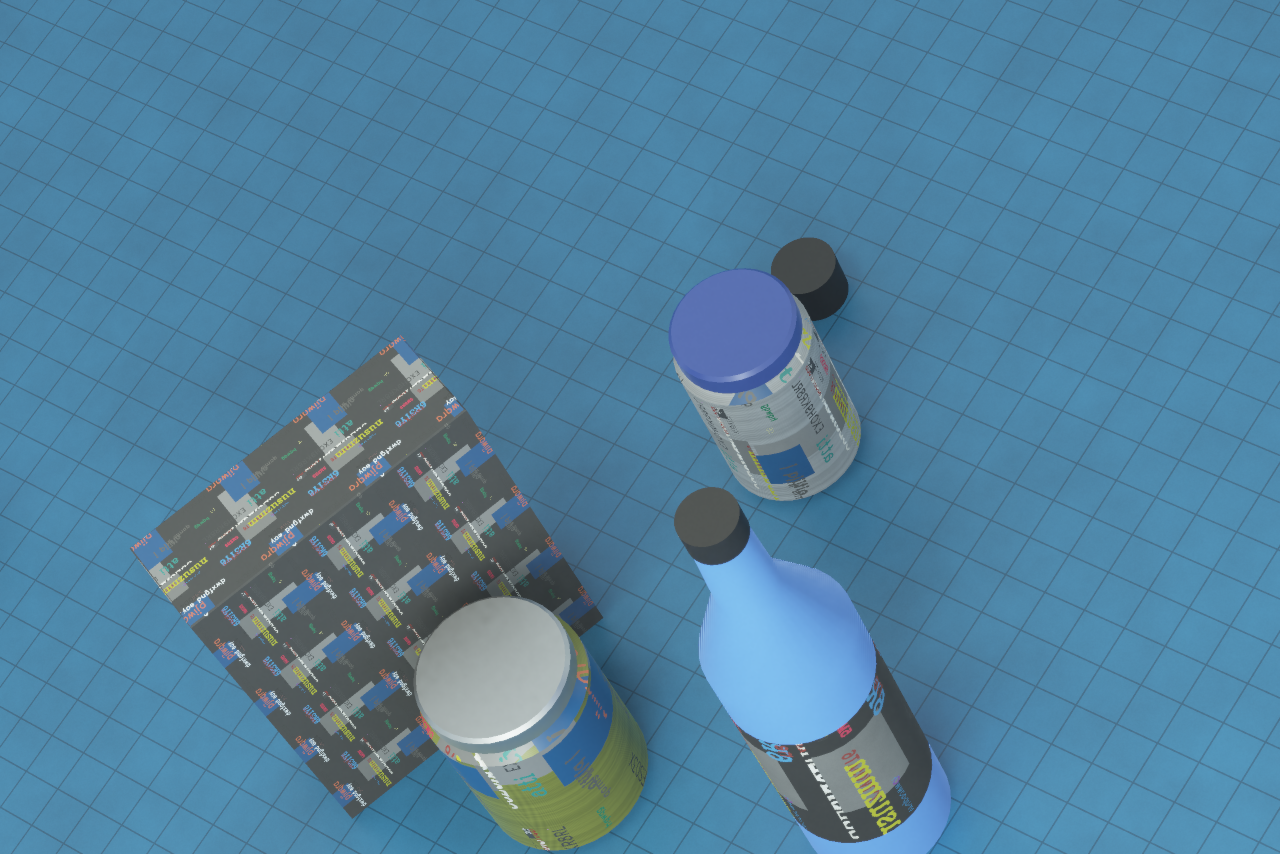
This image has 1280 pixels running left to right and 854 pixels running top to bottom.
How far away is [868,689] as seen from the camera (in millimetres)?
1858

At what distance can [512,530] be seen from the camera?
2008 mm

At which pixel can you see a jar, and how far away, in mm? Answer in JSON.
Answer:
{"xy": [764, 384], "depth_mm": 2013}

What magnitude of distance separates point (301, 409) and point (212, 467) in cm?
5.9

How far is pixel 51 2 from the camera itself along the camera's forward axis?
2.447 metres

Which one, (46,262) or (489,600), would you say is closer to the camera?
(489,600)

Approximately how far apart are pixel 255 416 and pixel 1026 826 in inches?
20.78

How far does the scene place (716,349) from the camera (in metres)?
2.014

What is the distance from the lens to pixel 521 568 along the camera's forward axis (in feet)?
6.668

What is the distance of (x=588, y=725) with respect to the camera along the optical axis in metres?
1.967

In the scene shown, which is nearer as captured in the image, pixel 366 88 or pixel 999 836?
pixel 999 836

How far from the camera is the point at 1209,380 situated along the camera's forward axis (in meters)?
2.066

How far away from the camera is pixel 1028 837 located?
1965 millimetres

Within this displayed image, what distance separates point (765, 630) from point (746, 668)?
2.5 centimetres

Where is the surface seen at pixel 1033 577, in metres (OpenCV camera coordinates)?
(0.200, 0.077, 2.038)

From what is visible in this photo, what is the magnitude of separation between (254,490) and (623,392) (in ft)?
0.978

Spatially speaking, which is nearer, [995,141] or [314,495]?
[314,495]

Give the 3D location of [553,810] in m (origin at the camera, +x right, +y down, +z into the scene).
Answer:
(-0.043, 0.191, 1.995)
